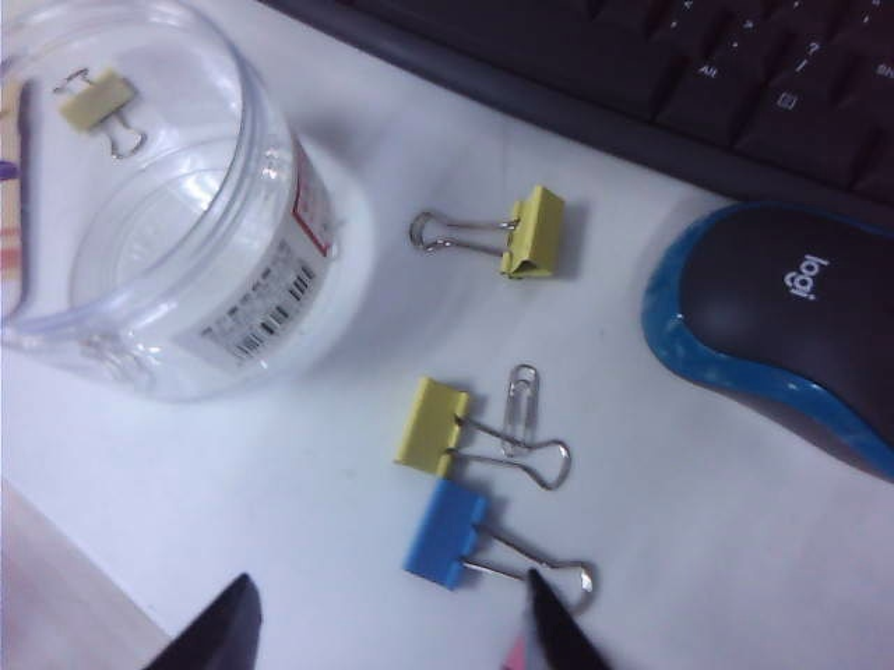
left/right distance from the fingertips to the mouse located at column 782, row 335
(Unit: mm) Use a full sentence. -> Relative to the jaws, the side-to-side position of the mouse located at column 782, row 335 is 83 mm to the right.
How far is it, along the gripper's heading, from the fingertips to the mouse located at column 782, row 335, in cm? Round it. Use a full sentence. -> The approach-axis offset between the TCP and the mouse located at column 782, row 335 is 6 cm.
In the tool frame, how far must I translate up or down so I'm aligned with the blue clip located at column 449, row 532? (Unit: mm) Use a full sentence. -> In the gripper's frame, the vertical correction needed to align with the blue clip located at column 449, row 532 is 54 mm down.
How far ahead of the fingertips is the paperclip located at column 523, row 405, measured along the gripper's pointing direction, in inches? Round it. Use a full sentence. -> Counting only the direction the gripper points, the paperclip located at column 523, row 405 is ahead of the jaw tips by 3 in.
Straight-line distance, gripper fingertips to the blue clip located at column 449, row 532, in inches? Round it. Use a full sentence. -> The gap from the gripper tips to the blue clip located at column 449, row 532 is around 3 in.
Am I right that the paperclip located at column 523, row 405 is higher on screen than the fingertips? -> Yes.
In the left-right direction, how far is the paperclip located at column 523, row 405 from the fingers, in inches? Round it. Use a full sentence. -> The arm's lateral step to align the jaws with the paperclip located at column 523, row 405 is 1 in to the right.
